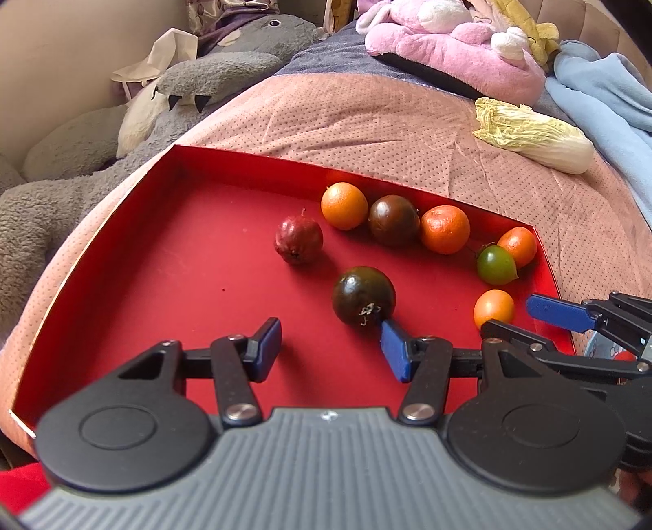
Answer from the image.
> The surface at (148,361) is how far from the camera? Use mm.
78 mm
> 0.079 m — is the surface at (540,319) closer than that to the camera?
no
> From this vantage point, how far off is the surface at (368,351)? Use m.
0.17 m
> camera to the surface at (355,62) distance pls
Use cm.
51 cm
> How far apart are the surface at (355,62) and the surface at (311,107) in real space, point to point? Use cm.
28 cm
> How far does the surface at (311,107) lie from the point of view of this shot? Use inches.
13 in
